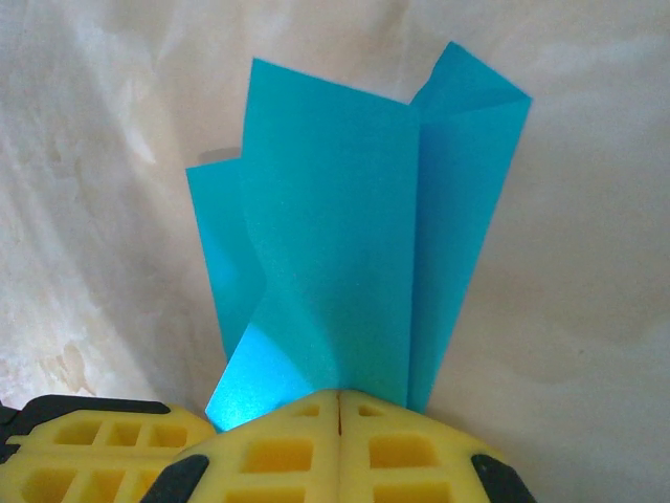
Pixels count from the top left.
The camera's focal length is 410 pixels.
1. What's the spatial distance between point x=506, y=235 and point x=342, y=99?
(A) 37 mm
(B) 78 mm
(A) 37 mm
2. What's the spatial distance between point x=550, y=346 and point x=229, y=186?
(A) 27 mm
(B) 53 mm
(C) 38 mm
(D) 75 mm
(D) 75 mm
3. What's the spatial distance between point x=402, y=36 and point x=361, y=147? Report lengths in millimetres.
19 mm
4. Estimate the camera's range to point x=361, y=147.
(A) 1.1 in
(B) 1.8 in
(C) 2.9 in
(C) 2.9 in
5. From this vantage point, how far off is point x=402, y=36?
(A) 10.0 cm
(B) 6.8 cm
(B) 6.8 cm
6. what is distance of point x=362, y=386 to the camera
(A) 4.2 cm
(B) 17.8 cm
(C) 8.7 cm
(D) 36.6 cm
(C) 8.7 cm
